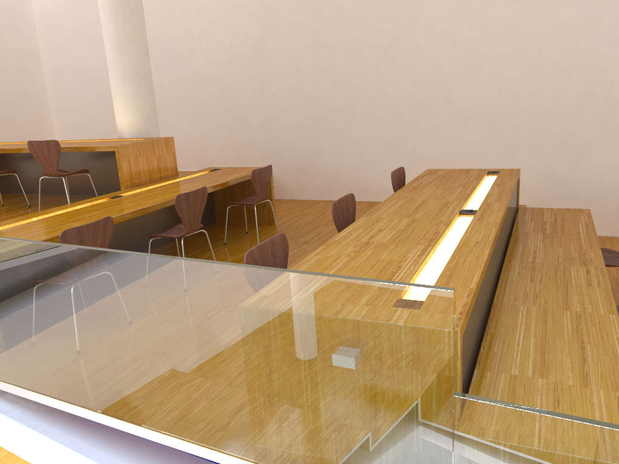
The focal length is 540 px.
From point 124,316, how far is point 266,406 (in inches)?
27.2

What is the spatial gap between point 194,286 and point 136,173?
3204mm

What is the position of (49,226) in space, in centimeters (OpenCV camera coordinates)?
(-163, -3, 336)

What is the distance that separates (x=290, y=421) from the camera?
6.07 ft

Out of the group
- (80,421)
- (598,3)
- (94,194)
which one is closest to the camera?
(80,421)

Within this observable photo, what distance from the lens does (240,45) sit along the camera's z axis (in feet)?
21.9

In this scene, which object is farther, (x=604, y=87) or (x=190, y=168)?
(x=190, y=168)

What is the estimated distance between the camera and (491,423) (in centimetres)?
149

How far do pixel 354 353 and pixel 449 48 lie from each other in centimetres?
486

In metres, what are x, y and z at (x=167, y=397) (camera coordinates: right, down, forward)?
(-0.57, 0.66, 2.13)

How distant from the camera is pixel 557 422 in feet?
4.60

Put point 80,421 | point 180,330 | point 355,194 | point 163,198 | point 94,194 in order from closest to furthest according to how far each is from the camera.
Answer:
point 180,330 < point 80,421 < point 163,198 < point 94,194 < point 355,194

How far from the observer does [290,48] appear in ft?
21.0

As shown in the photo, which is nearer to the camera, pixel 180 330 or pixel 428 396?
pixel 428 396

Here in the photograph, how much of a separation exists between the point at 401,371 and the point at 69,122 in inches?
310

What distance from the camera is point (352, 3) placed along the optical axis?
5.98m

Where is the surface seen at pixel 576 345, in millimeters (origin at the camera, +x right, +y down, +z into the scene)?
(1042, 445, 2094)

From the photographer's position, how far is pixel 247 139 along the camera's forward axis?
696 centimetres

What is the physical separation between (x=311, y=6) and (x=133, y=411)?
17.1 ft

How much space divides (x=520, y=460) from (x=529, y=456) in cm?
3

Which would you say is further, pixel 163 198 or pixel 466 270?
pixel 163 198

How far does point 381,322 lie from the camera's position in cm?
158

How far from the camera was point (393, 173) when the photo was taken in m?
4.09
